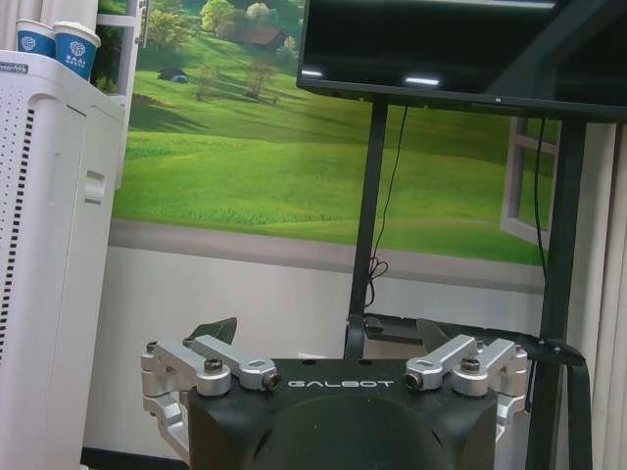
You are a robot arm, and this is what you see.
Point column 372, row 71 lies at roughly 912 mm from the camera.
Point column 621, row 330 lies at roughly 972 mm from the camera.
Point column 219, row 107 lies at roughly 1169 mm from the camera.
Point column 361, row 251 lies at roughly 1026 mm from the camera.
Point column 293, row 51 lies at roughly 1159 mm from the camera.
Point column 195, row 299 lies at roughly 1167 mm from the camera.
